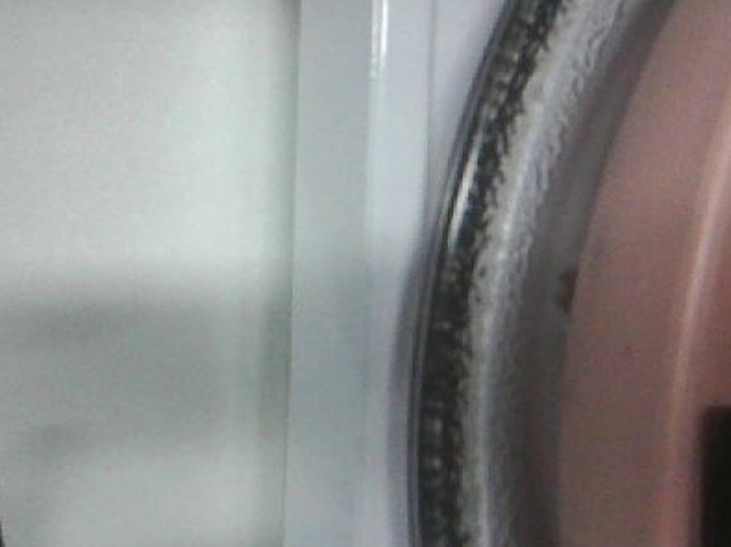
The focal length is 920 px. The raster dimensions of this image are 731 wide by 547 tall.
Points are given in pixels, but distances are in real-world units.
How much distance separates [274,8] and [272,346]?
2.26 inches

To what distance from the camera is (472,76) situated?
0.385 feet

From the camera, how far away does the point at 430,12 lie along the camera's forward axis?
0.115 meters

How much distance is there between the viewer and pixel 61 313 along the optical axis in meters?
0.144

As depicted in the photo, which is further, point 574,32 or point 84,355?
point 84,355

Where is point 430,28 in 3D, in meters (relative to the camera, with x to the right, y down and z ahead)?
(0.008, -0.031, 0.116)

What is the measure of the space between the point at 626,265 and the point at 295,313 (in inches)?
2.32

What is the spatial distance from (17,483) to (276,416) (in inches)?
1.68

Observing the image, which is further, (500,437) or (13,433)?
(13,433)

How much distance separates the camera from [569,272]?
11.3 cm

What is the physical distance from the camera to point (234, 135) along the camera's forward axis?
0.153 meters

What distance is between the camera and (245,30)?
15.3cm

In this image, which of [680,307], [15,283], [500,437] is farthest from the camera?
[15,283]

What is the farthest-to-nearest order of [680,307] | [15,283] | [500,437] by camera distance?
[15,283], [500,437], [680,307]

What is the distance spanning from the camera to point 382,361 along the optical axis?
0.377 ft

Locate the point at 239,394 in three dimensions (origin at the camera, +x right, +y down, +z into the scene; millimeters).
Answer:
(-21, 21, 157)

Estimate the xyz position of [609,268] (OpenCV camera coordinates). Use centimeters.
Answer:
(2.5, 0.0, 9.6)

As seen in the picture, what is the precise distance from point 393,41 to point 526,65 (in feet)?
0.054

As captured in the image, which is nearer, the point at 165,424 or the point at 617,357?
the point at 617,357

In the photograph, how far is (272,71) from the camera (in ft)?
0.510

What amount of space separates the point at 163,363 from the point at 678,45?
9.3 cm

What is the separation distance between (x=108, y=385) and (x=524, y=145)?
0.078 m

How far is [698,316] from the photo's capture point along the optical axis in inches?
3.33
